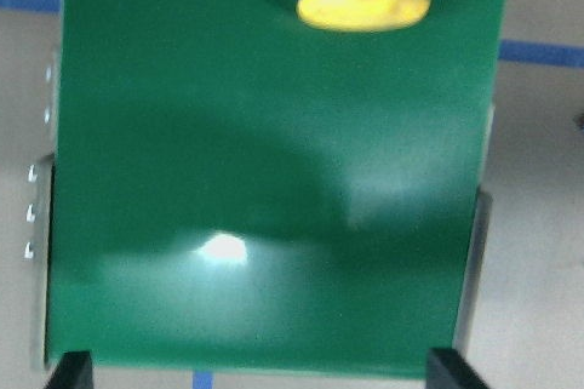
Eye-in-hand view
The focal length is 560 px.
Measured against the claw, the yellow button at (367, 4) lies right.
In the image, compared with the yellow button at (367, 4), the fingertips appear lower.
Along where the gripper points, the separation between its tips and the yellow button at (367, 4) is 0.026 metres.
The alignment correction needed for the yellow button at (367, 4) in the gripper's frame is 0.034 metres to the right and 0.104 metres up.
